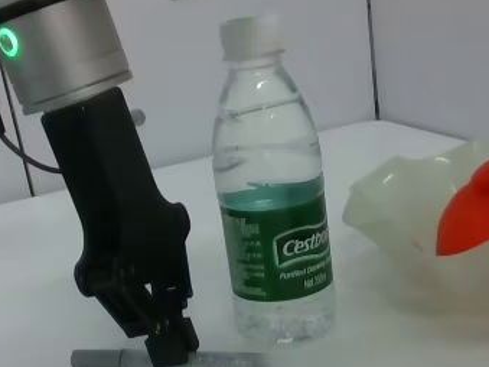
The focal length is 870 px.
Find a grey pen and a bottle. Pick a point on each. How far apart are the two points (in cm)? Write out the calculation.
Grey pen: at (123, 363), depth ≈ 49.4 cm
Bottle: at (267, 146), depth ≈ 45.6 cm
Difference in the image plane ≈ 14.2 cm
Depth difference = 49.4 - 45.6 = 3.8 cm
Distance = √(difference in the image plane² + depth difference²) = √(14.2² + 3.8²) = 14.7 cm
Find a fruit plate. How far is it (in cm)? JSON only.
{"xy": [395, 207], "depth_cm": 58.0}
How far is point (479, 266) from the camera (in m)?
0.456
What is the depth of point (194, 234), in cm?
70.5
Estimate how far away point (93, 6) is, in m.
0.395
